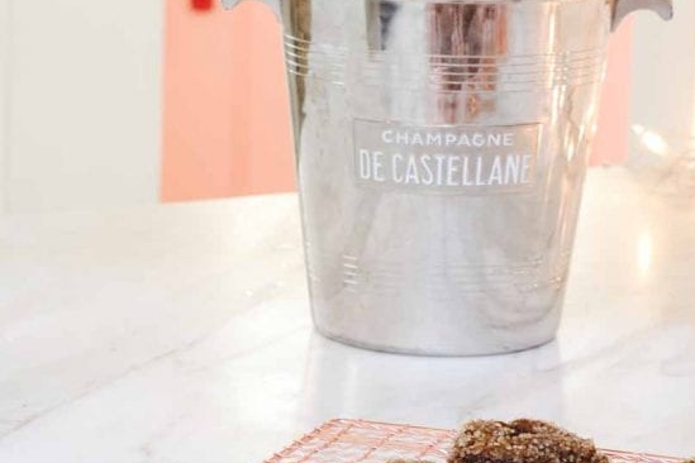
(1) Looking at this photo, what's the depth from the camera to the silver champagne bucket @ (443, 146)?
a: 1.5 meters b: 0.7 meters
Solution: a
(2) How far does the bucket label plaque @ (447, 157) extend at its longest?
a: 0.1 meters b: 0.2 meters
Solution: a
